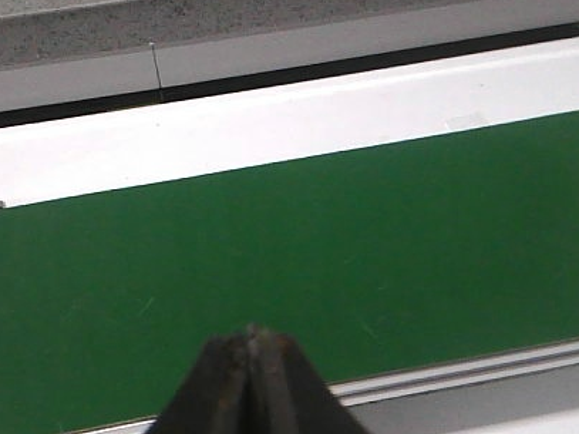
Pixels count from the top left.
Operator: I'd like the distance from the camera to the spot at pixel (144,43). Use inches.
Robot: 20.6 inches
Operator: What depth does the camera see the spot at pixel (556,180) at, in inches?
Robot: 15.7 inches
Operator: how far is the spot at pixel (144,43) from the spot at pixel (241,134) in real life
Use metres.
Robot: 0.100 metres
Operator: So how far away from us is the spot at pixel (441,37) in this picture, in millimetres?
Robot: 592 millimetres
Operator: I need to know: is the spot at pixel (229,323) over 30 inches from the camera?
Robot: no
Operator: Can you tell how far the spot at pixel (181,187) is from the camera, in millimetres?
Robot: 402 millimetres
